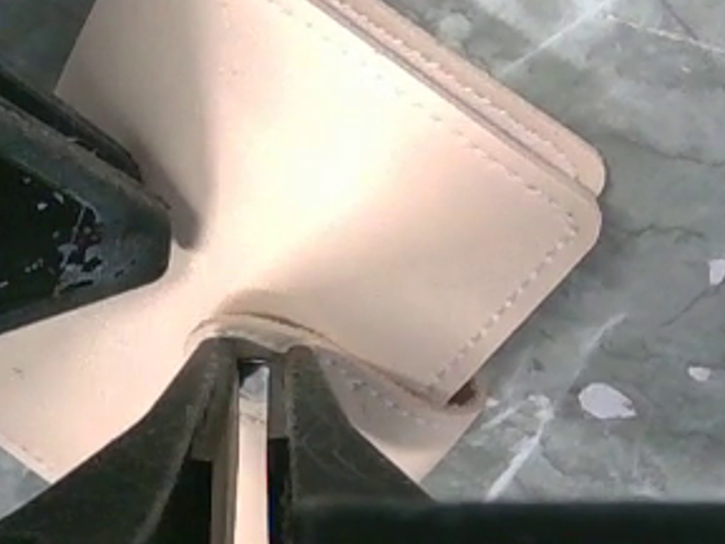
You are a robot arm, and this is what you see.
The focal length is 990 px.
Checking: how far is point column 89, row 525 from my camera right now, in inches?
approximately 3.1 inches

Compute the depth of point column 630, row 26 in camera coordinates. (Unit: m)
approximately 0.135 metres

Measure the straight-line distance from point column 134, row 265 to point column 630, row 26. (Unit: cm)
approximately 7.4 centimetres

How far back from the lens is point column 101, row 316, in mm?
approximately 162 millimetres

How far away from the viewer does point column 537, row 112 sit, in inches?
approximately 5.5 inches

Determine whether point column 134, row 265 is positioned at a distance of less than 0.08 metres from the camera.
no

